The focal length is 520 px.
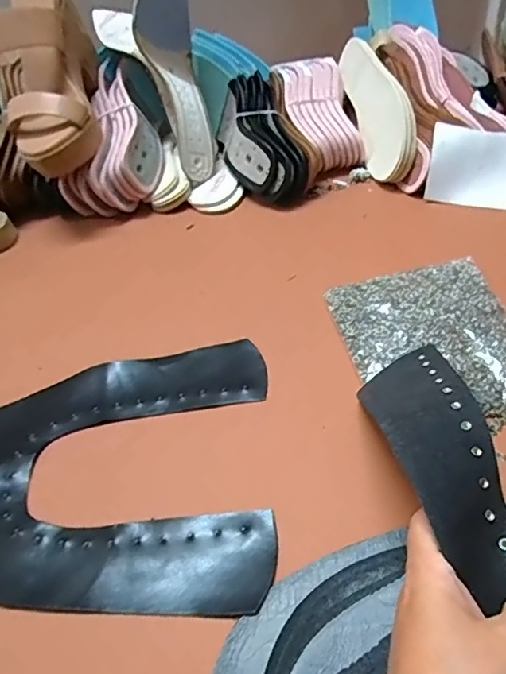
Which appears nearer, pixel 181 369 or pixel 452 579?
pixel 452 579

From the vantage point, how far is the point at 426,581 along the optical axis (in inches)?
8.80

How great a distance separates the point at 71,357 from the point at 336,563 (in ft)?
1.03

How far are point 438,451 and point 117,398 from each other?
0.27 metres

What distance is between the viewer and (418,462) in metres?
0.26

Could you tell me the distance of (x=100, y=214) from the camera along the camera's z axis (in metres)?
0.64

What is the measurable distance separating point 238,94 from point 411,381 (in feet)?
1.57

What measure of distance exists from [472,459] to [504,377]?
0.14m

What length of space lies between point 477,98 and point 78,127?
44.2 centimetres

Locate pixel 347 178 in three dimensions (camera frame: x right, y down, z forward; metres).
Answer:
(0.115, -0.187, 0.641)

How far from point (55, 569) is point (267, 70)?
61.1 centimetres

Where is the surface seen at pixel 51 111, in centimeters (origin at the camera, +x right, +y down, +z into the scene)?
(-19.9, -22.3, 57.6)

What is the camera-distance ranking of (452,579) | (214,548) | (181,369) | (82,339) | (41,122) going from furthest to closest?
(41,122) → (82,339) → (181,369) → (214,548) → (452,579)

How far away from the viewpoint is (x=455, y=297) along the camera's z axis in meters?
0.45

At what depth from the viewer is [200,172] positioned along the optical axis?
0.66 metres

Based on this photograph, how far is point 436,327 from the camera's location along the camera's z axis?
16.88 inches

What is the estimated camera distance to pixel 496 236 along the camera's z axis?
532mm

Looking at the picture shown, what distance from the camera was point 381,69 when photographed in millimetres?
646

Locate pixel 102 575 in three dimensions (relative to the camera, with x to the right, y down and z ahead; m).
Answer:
(-0.097, 0.155, 0.334)

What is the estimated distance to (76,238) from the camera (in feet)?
2.07

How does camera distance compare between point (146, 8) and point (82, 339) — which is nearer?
point (82, 339)

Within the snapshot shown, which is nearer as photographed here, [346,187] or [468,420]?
[468,420]

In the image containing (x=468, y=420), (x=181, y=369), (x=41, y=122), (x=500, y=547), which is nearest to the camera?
(x=500, y=547)
